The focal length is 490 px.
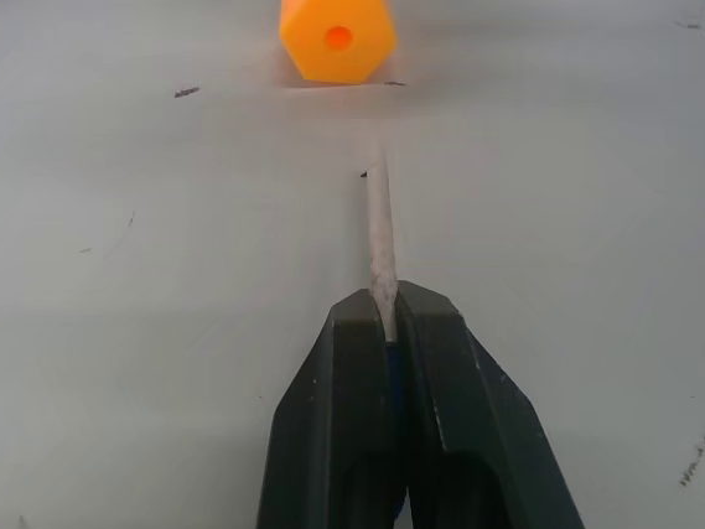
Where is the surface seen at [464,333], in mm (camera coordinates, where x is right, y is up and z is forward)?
(17, -11, 75)

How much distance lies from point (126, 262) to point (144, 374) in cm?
2.9

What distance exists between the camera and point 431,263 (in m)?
0.111

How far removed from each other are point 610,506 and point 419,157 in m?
0.086

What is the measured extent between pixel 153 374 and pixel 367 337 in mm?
53

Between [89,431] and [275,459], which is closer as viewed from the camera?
[275,459]

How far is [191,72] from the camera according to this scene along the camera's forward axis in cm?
14.7

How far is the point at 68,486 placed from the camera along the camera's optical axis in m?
0.090

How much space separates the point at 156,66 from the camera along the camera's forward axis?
0.487 ft

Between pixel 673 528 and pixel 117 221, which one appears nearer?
pixel 673 528

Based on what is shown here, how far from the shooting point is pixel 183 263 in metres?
0.113

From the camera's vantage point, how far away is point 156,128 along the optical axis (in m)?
0.135

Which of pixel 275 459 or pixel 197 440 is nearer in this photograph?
pixel 275 459

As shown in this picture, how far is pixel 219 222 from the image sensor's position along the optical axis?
0.388ft

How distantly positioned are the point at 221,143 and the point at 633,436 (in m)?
0.117

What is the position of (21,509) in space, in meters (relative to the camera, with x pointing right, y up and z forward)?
(-0.061, -0.045, 0.088)

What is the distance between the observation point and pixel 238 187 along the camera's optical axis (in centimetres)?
12.4
